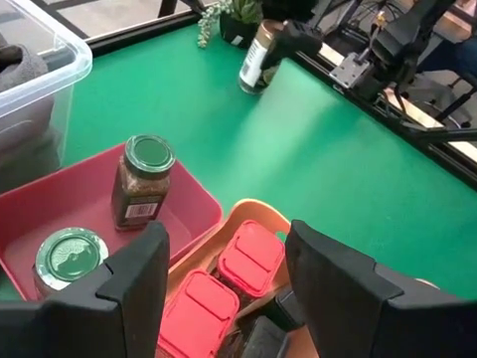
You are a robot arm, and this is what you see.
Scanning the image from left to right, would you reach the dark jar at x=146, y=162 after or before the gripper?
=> before
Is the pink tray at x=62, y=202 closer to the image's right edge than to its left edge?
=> no
